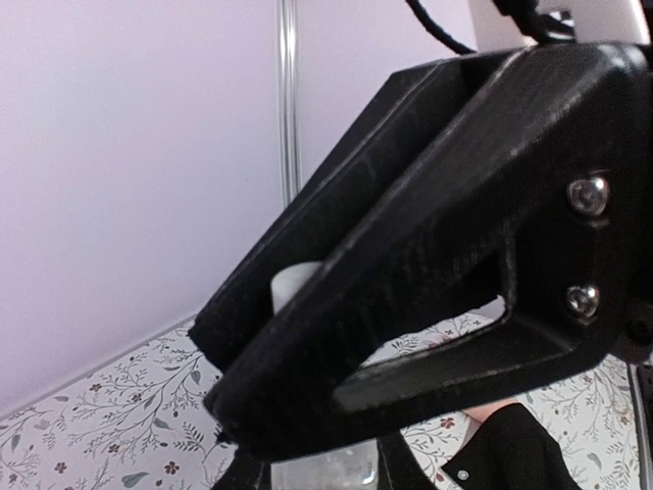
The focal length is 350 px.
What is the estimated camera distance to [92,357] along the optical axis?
45.2cm

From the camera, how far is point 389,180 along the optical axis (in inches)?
2.48

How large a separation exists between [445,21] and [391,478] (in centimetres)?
64.8

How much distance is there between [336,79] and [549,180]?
69.8 centimetres

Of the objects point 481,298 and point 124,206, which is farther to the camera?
point 124,206

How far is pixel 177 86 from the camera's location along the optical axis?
0.510m

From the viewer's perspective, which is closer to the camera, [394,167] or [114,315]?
[394,167]

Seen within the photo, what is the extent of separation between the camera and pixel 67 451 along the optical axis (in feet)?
0.927

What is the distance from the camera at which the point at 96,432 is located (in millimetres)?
320

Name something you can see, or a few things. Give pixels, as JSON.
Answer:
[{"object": "bottle", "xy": [321, 471]}]

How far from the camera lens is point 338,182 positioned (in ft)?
0.197

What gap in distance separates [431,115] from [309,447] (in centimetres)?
6.6

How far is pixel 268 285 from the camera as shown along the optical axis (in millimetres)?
57

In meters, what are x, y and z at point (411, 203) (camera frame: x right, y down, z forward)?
(0.011, -0.005, 0.043)

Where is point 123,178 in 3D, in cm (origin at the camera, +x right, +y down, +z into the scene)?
(-30.4, -9.5, 46.7)

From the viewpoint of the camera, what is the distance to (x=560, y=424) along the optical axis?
0.317m

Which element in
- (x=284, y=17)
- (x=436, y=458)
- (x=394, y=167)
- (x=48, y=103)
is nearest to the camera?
(x=394, y=167)

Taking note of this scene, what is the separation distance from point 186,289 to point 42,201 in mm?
306
